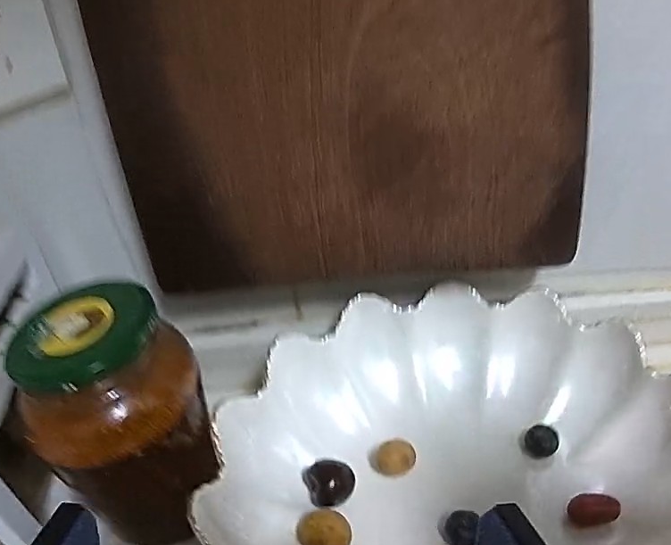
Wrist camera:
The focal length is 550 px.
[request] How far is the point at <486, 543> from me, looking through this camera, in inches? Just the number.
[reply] 4
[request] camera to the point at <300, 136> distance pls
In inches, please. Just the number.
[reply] 11
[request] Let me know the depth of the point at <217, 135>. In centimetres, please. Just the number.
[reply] 29
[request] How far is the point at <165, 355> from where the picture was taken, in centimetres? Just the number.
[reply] 26
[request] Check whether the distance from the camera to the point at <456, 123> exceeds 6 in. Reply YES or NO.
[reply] YES
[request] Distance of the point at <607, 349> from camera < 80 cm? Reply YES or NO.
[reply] YES
